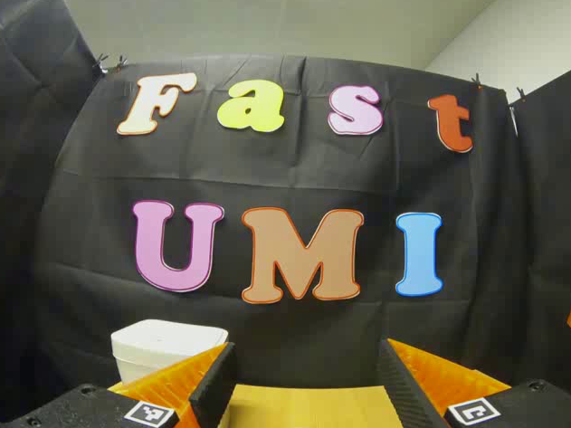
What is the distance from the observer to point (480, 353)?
26.30 inches

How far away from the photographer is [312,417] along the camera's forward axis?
0.54 m

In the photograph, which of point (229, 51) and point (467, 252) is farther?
point (229, 51)

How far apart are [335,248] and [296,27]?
6.429ft

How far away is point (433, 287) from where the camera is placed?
741 mm

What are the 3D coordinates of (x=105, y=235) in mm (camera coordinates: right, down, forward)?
(-582, 82, 789)

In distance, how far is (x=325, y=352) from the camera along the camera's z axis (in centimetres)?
74.2

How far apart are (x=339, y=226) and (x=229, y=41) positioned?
2.07 meters

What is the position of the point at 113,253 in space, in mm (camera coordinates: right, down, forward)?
(-546, 144, 781)

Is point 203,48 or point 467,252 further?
point 203,48

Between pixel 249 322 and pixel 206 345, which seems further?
pixel 249 322

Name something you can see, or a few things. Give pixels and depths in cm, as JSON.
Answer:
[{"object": "wooden table", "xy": [346, 413], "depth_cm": 55.9}, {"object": "white bin", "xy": [165, 345], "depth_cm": 40.8}]

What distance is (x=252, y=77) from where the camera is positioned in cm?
92.9

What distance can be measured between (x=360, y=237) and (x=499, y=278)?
497 millimetres

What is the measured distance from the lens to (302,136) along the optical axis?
2.820ft

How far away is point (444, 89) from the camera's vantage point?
0.86 m

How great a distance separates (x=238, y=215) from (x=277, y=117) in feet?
1.26

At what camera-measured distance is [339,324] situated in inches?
29.75
